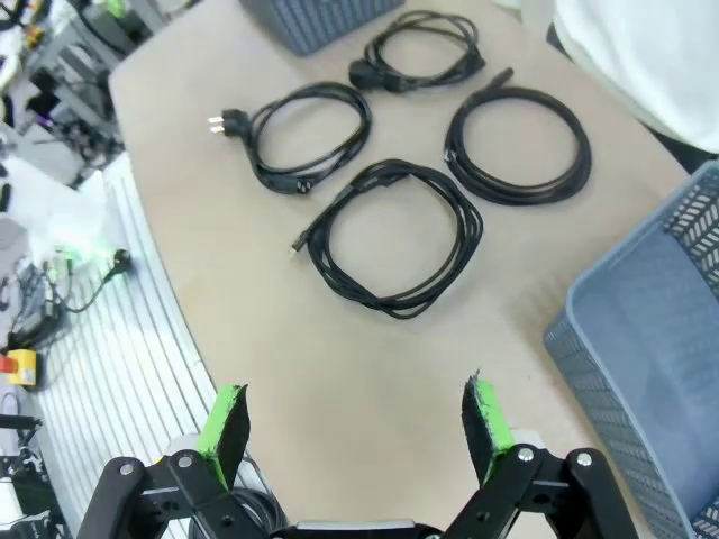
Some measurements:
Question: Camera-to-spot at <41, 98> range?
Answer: Roughly 149.9 cm.

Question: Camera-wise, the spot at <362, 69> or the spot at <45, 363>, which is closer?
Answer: The spot at <362, 69>.

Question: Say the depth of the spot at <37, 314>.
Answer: Roughly 65.2 cm.

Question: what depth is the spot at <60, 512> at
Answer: Roughly 55.0 cm.

